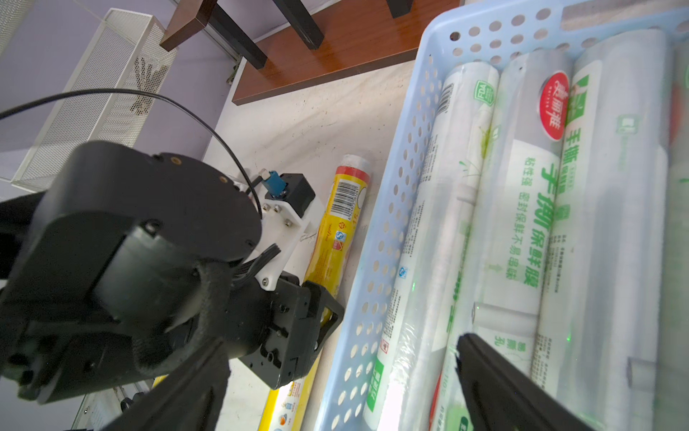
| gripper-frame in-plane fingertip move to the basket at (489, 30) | 0.120 m right, then 0.123 m up |
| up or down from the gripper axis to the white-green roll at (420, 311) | down |
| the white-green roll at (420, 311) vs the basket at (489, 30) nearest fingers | the white-green roll |
